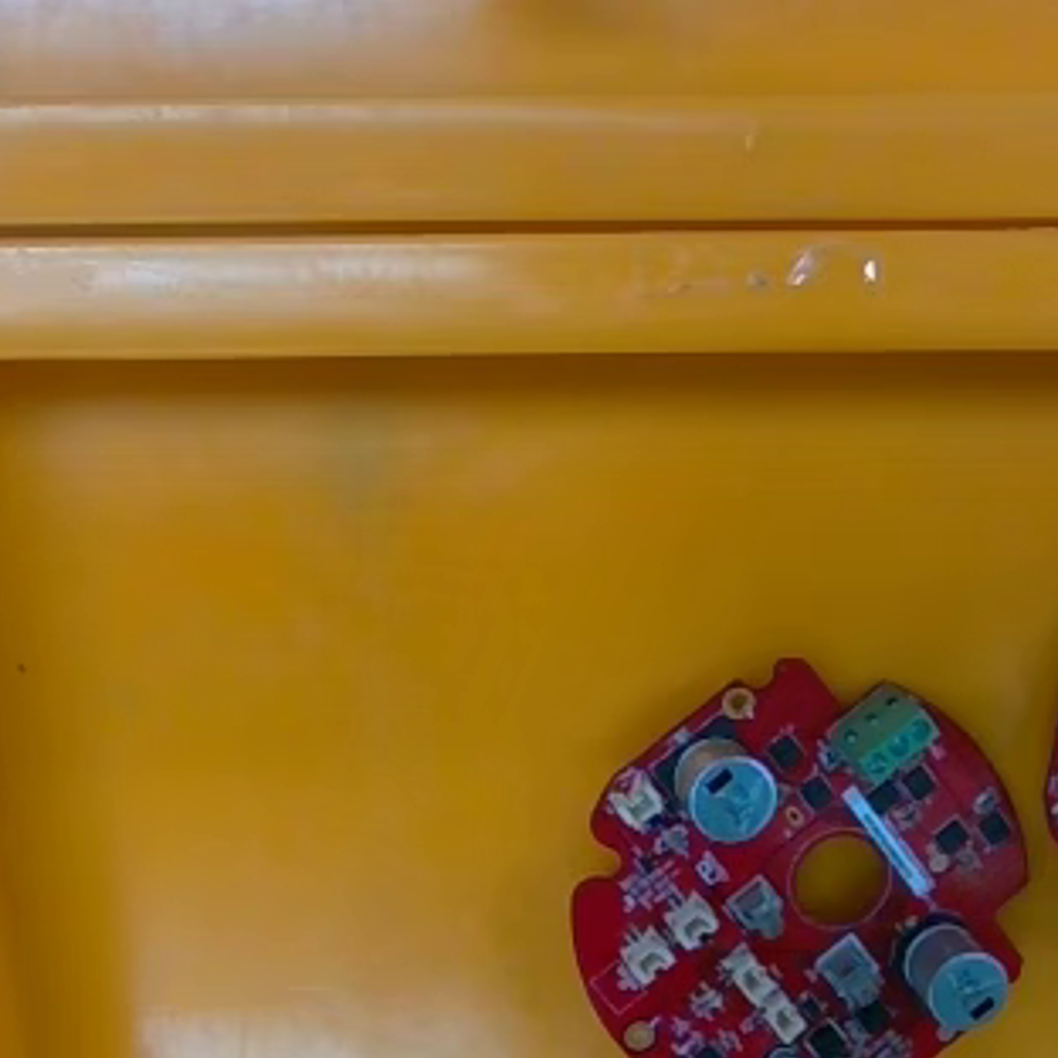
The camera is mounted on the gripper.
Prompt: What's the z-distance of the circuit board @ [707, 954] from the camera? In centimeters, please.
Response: 26.4 centimeters

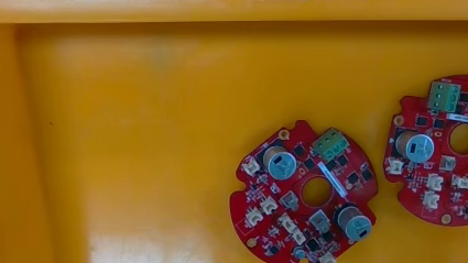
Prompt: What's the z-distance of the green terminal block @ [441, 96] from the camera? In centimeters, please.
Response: 24.7 centimeters

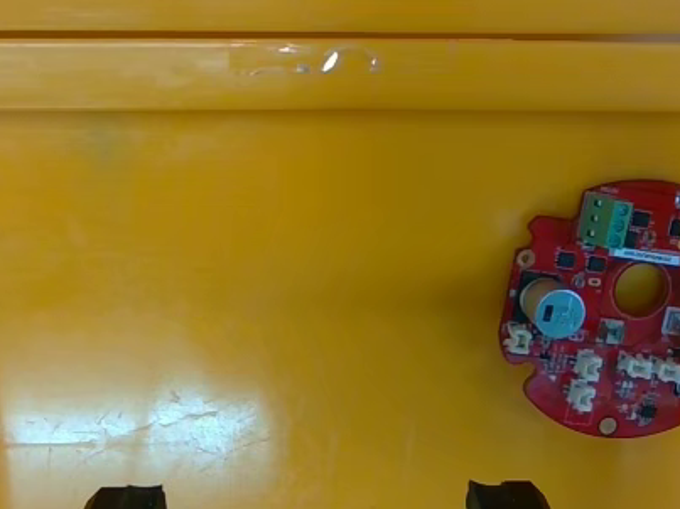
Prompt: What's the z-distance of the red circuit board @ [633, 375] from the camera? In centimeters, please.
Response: 22.6 centimeters

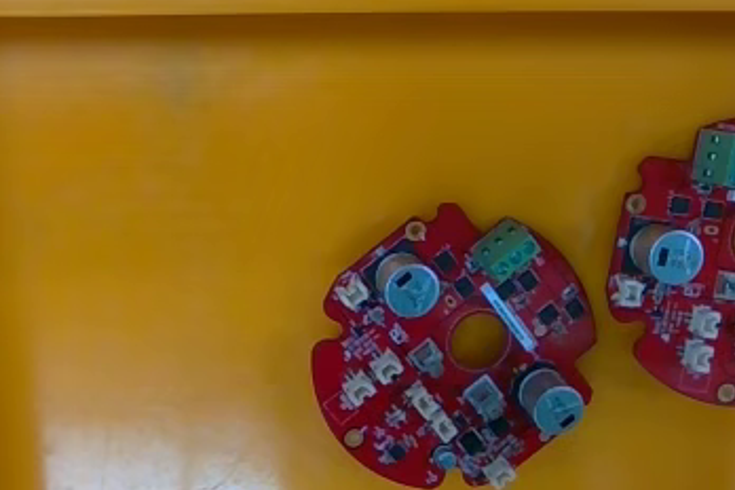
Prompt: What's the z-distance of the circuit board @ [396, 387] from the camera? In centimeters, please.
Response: 26.4 centimeters

